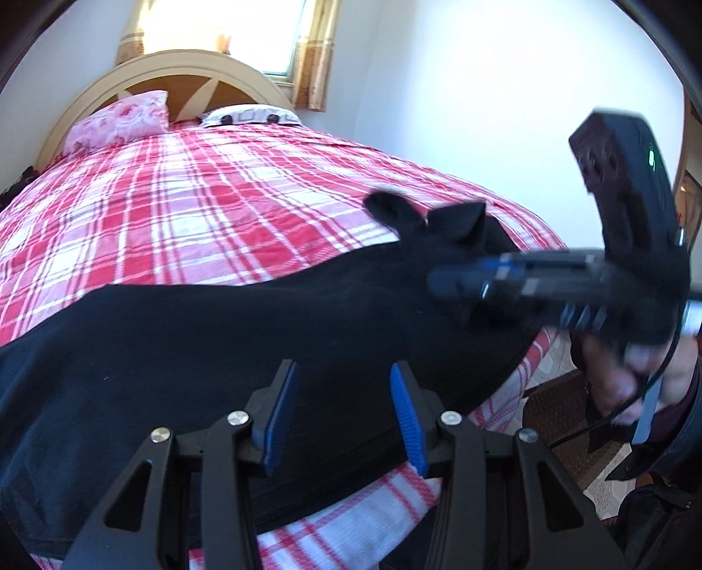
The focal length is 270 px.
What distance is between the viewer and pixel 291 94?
1.52 m

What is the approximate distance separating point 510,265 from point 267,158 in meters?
0.58

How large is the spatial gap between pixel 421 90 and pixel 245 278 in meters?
2.11

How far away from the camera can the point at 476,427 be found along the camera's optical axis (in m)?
0.07

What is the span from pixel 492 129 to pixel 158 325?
188.3 centimetres

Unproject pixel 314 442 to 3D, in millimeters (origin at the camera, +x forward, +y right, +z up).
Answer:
(114, -13, -67)

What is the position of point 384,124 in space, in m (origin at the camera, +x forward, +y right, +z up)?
(1.849, 0.341, 1.439)

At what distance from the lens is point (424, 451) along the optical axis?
67mm

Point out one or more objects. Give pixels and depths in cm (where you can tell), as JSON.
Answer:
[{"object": "arched headboard", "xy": [184, 66]}, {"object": "pink pillow", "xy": [119, 119]}, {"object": "floor", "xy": [620, 488]}, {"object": "white patterned pillow", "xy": [250, 115], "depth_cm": 116.3}]

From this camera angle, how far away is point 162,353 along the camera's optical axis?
4.74 inches

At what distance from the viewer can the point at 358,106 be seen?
6.256 ft

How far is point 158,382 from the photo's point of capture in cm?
10.9

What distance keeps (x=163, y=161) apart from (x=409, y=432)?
27.08 inches

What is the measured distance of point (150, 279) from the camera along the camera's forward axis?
0.600ft

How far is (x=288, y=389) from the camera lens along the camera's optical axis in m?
0.10

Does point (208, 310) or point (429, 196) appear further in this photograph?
point (429, 196)

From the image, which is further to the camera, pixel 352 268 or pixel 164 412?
pixel 352 268

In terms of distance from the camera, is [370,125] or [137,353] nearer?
[137,353]
